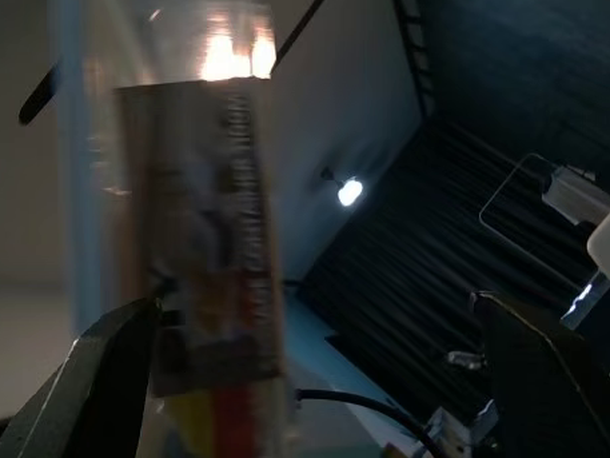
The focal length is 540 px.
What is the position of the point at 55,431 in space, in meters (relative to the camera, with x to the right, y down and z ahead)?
(-0.032, 0.026, 0.067)

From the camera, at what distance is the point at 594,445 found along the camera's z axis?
2.87 inches

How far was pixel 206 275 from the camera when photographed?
12.5 centimetres

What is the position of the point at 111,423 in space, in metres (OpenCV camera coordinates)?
(-0.029, 0.029, 0.079)

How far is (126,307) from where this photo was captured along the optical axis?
10.1 centimetres

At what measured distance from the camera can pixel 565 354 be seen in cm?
8.2

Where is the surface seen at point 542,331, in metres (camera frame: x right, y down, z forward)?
(0.037, 0.016, 0.088)

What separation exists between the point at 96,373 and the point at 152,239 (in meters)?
0.048

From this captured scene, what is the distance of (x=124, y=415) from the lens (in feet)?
0.280

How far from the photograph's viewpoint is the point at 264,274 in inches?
5.08

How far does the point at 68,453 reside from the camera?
0.215 feet

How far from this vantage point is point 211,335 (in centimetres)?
12.5

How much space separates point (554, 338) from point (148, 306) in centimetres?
7.2

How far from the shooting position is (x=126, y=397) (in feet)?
0.285
